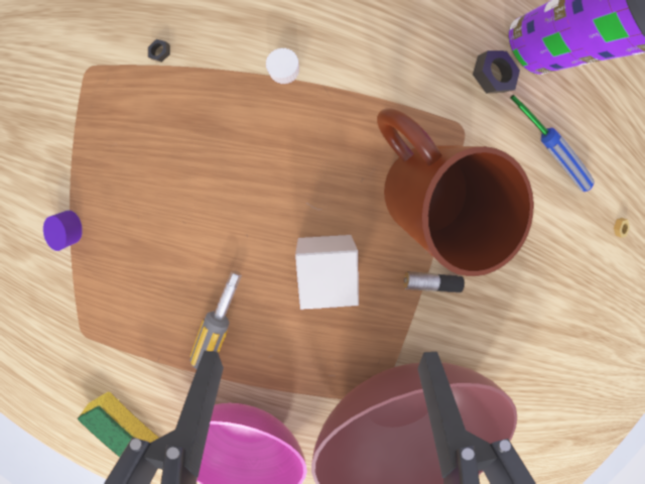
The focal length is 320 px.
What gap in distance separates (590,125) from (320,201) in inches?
10.70

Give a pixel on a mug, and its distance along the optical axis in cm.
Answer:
[463,201], 23.1 cm

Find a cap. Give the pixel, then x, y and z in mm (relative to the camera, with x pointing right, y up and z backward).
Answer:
(282,66), at (-26, 115, -187)

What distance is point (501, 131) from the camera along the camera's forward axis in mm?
219

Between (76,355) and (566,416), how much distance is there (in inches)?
26.17

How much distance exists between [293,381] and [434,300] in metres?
0.148

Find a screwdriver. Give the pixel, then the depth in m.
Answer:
[215,323], 0.237 m

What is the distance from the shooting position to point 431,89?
0.690ft

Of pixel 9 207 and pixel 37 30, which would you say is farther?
pixel 9 207

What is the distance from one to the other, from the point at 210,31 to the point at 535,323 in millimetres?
397

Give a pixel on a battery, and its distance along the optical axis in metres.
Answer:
(433, 281), 0.238 metres

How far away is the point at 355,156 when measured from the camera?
22.4cm

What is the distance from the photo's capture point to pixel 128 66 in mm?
195

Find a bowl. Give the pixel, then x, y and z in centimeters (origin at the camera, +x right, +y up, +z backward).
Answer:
(403,428), at (8.8, -20.1, -29.7)

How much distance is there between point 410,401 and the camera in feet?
0.940

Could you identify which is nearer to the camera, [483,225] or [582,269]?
[483,225]

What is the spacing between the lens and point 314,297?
210 mm

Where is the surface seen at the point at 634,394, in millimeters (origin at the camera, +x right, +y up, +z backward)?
(588, -288, -343)

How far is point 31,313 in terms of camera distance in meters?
0.256

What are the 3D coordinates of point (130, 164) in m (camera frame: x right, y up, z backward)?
(-0.154, 0.062, -0.218)

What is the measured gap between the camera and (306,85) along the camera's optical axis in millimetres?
208

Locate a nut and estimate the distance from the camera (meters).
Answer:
(504,68), 0.197 meters
